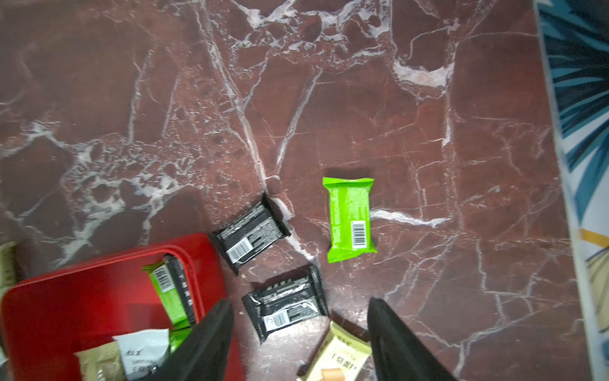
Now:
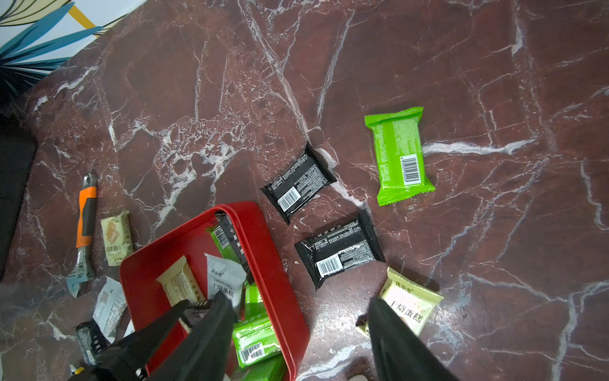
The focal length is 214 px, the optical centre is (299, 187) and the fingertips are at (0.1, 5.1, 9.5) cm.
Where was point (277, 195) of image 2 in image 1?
[227, 245]
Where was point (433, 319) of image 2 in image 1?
[366, 366]
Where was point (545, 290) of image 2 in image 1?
[446, 339]
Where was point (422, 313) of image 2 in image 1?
[356, 364]
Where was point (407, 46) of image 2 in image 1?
[365, 117]
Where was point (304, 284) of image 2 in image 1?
[248, 336]
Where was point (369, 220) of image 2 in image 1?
[318, 275]
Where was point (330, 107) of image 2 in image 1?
[290, 158]
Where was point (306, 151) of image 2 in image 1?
[262, 202]
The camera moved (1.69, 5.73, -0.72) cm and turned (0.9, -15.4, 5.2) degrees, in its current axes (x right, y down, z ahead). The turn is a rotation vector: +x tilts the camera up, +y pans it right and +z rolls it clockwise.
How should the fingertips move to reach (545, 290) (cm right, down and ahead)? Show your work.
In image 1: (446, 339)
Lens distortion: small, but non-square pixels can throw off triangulation
Depth ≈ 18.9 cm
Right of the camera ≈ 21.8 cm
Down from the camera ≈ 8.6 cm
From the fingertips = (right, down, depth) - fingertips = (21.8, 8.6, 18.9) - (0.1, 5.1, 9.5) = (21.7, 3.5, 9.4) cm
Between the fingers? no
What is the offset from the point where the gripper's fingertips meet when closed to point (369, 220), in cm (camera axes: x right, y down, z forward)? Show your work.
In image 1: (318, 275)
Lens distortion: small
Corrected for the turn = (318, 275) rotated by (-0.9, 15.4, -5.2) degrees = (388, 280)
Shift in y = 280 - 220 = 60 px
Pixels from centre = 280 - 187 = 93 px
Depth = (focal length × move down - pixels from centre × move ahead) / shift = (214 × 5.73 - 93 × (-0.72)) / 60 = (1226.22 - (-66.96)) / 60 = 1293.18 / 60 = 21.6 cm
Right of the camera ≈ 7.1 cm
Down from the camera ≈ 3.1 cm
From the fingertips = (right, down, depth) - fingertips = (7.1, 3.1, 21.6) - (0.1, 5.1, 9.5) = (7.0, -2.0, 12.1) cm
Between the fingers? no
